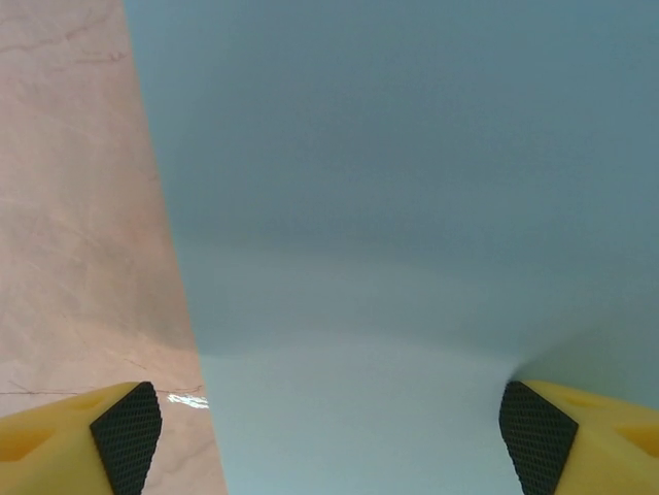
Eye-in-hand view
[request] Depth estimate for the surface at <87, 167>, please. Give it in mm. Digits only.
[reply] 89
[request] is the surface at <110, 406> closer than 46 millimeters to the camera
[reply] no
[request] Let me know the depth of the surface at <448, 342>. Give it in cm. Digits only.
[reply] 8.8
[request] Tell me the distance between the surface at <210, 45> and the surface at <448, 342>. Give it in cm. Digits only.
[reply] 7.6
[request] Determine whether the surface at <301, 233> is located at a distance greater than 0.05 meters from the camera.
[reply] yes
